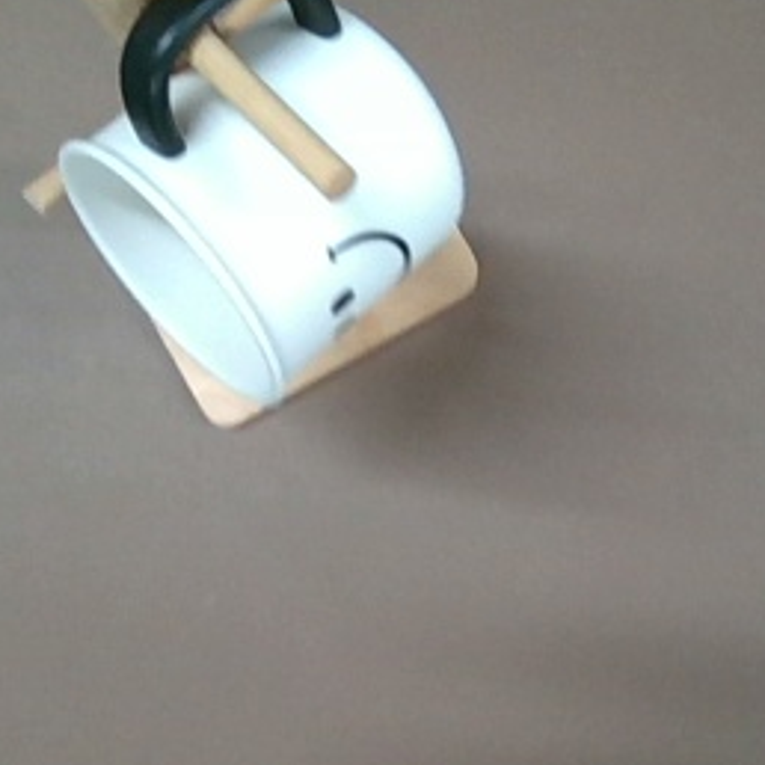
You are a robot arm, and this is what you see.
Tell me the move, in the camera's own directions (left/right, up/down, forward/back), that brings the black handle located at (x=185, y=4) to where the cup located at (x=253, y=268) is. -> right 1.3 centimetres, down 5.9 centimetres, forward 2.7 centimetres
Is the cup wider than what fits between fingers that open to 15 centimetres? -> no
